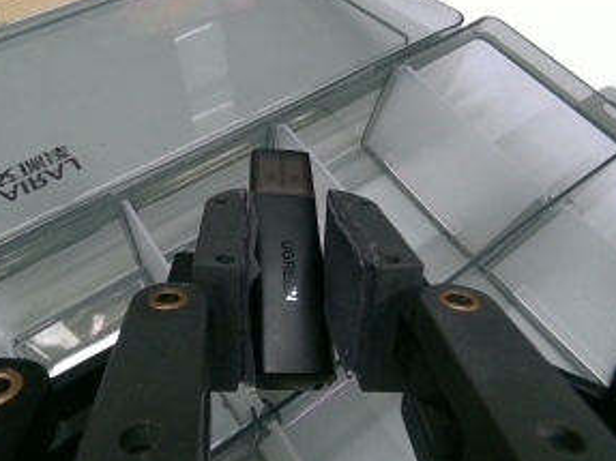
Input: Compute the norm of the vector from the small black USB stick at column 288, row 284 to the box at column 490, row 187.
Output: 80 millimetres
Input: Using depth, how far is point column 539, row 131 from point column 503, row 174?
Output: 46 millimetres
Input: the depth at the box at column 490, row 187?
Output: 146 millimetres
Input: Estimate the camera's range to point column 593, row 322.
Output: 143 millimetres
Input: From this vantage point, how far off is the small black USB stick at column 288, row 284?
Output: 97 millimetres
